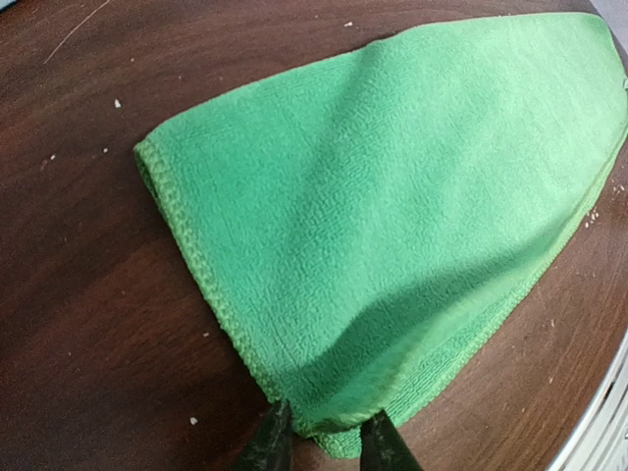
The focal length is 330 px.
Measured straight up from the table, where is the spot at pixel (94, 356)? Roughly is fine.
0.00 m
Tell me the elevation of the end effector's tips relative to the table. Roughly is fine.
0.02 m
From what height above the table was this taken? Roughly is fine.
0.12 m
